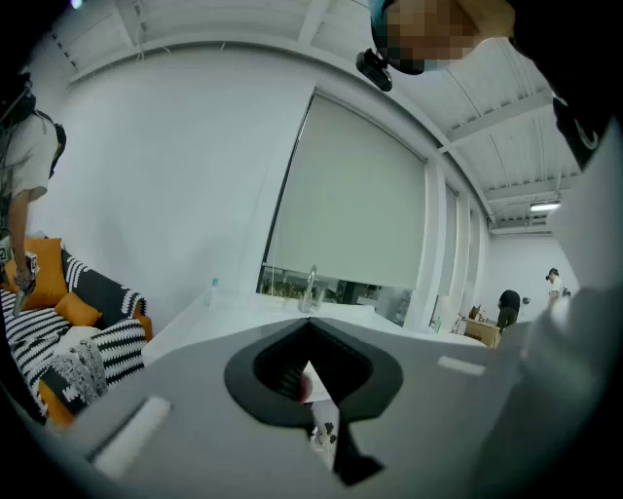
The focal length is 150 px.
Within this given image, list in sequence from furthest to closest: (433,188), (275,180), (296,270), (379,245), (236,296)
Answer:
1. (433,188)
2. (379,245)
3. (296,270)
4. (275,180)
5. (236,296)

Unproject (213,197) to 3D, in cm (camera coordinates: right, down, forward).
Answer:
(-46.6, -24.2, 63.6)

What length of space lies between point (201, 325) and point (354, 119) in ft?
5.959

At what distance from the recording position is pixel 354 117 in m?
1.103

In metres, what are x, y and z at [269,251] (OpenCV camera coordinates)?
(-0.236, 0.035, 0.880)

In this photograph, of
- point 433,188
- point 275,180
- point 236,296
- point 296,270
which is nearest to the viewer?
point 236,296

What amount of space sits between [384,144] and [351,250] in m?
1.154

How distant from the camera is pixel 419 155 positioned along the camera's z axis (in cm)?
138.7

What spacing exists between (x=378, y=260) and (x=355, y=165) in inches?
31.91

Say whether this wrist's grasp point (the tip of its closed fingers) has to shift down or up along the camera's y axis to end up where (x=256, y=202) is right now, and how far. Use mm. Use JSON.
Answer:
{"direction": "up", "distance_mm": 275}

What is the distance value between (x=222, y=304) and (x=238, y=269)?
0.186m

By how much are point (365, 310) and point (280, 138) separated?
3.817ft

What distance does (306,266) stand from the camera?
37.49 inches

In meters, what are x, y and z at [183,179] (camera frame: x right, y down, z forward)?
(-0.638, -0.342, 0.582)

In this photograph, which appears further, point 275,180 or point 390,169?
point 390,169

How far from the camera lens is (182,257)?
0.589m

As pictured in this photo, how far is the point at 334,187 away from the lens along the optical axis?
102.0 cm

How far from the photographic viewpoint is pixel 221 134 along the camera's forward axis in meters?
0.632

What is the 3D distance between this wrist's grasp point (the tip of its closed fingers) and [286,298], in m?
0.681

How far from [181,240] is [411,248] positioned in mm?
1803

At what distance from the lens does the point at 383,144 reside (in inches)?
47.29

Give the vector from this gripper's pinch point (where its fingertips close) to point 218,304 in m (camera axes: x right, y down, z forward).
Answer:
(-0.385, 0.193, 0.432)

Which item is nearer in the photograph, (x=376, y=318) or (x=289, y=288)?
(x=376, y=318)

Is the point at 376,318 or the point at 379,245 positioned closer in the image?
the point at 376,318

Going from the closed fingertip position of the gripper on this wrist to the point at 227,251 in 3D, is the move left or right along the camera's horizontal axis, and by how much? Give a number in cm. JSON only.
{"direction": "left", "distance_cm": 39.7}

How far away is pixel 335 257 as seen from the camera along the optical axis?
101.7 centimetres

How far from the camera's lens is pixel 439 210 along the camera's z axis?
1269 millimetres
